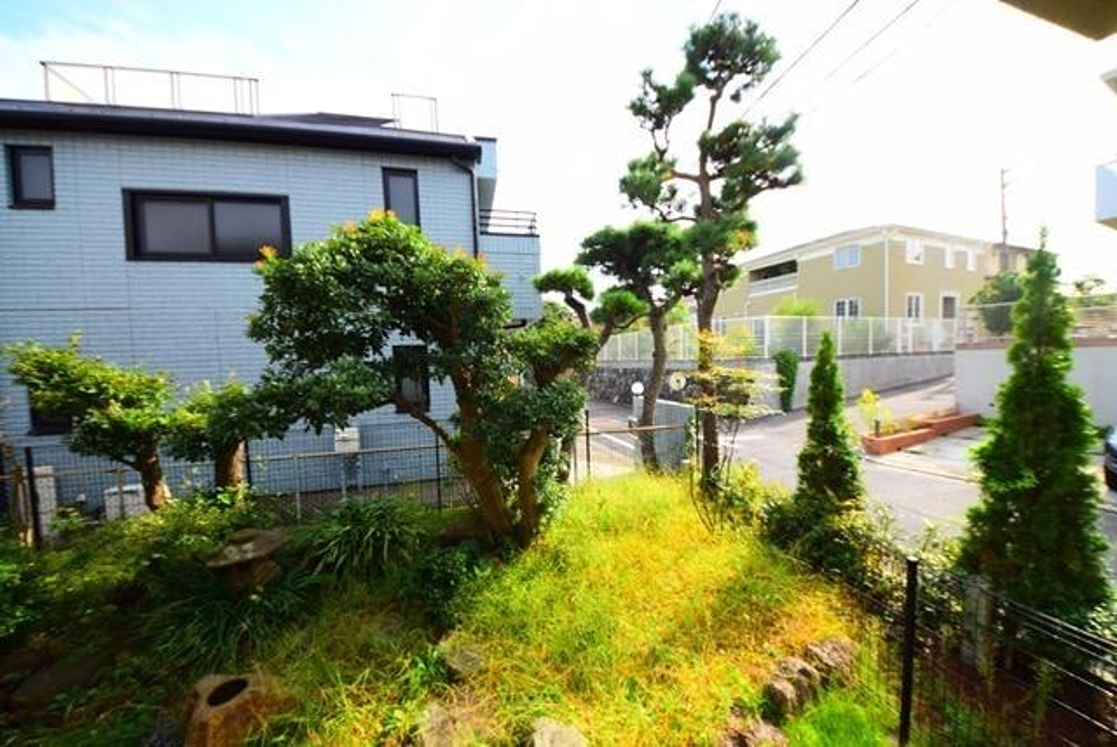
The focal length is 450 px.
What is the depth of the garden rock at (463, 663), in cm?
309.6
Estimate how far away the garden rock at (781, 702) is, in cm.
279.3
